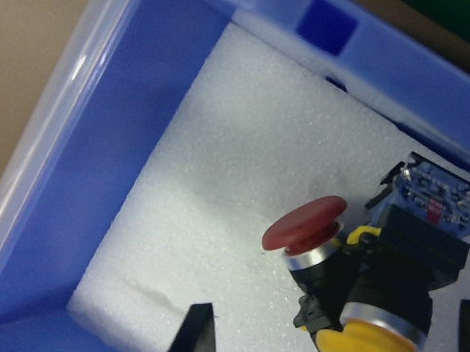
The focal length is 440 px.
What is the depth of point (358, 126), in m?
0.194
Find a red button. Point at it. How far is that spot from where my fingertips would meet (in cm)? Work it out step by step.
Where the fingertips would meet: pixel (333, 316), depth: about 16.0 cm
Red button: pixel (308, 227), depth: about 17.2 cm
Forward = object depth - fingertip depth = 17.2 - 16.0 = 1.2 cm
Right of the fingertips: about -0.9 cm
Down from the fingertips: about -3.0 cm
Straight-line distance = sqrt(forward^2 + right^2 + down^2) = sqrt(1.2^2 + (-0.9)^2 + (-3.0)^2) = 3.4 cm
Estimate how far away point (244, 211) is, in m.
0.205
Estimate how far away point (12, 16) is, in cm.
23.3
